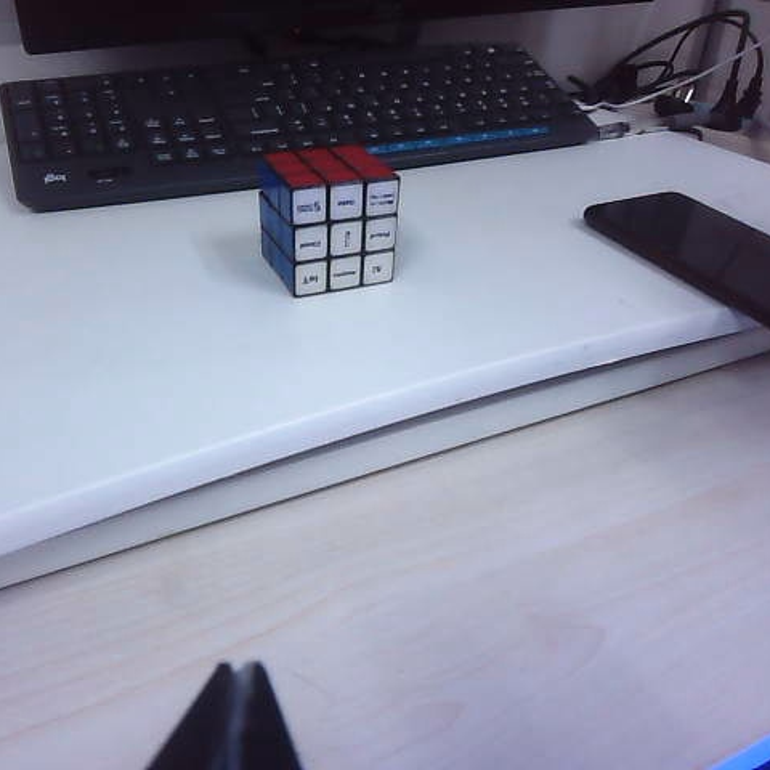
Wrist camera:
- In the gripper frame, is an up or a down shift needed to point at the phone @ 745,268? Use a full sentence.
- In gripper coordinates, the vertical direction toward the phone @ 745,268 is down.
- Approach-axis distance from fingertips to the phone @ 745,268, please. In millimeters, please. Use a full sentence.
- The along-axis distance from the fingertips to the phone @ 745,268 works out to 304 mm.
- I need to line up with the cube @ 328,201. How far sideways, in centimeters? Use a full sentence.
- The TCP must translate sideways to align with the cube @ 328,201, by 1.3 cm right.
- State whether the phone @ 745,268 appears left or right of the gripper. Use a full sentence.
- With respect to the fingers, the phone @ 745,268 is located on the right.
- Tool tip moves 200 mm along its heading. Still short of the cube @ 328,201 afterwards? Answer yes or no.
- yes
